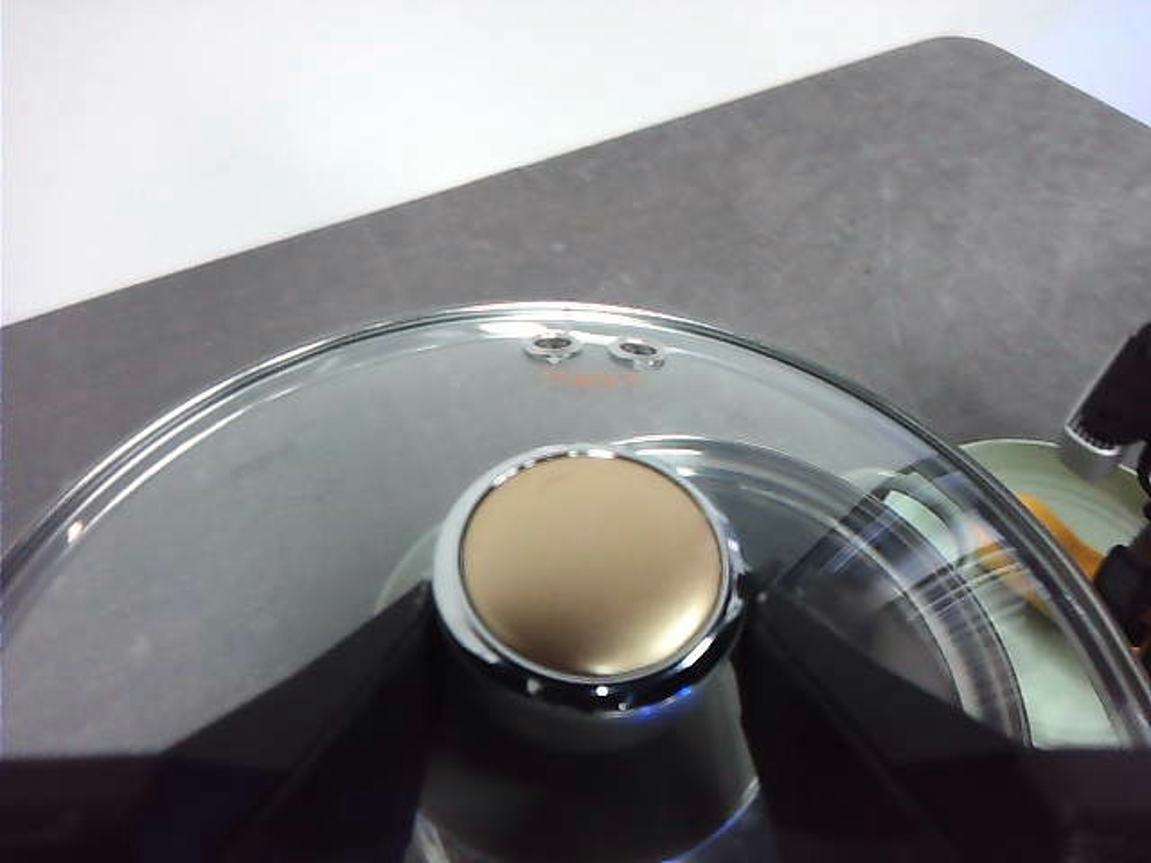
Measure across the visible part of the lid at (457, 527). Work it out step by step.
True size ~ 20.8 cm
Edge pixels: (33, 532), (1032, 522)
Size in the image = sqrt((1032 - 33)**2 + (532 - 522)**2) = 999 px
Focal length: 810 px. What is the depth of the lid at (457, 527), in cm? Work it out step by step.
Distance = focal length * true size / size in the image = 810 * 20.8 / 999 = 16.9 cm
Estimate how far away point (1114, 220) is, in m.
0.727
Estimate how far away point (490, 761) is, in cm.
11.3
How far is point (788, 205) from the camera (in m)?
0.762
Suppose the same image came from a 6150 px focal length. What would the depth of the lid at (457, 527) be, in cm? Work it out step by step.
Distance = focal length * true size / size in the image = 6150 * 20.8 / 999 = 128.0 cm
